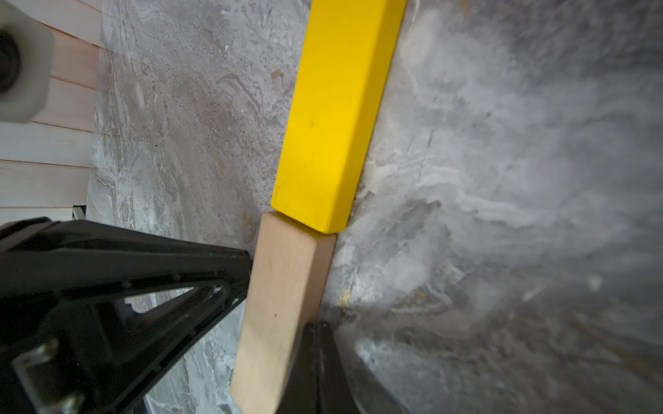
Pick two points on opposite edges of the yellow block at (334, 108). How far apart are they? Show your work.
True size ≈ 3.1 cm
Endpoints: (293, 97), (375, 119)
Size in the image = sqrt((375 - 293)^2 + (119 - 97)^2) = 85 px
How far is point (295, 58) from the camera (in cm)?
10.5
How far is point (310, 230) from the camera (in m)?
0.09
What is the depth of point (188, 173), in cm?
16.5
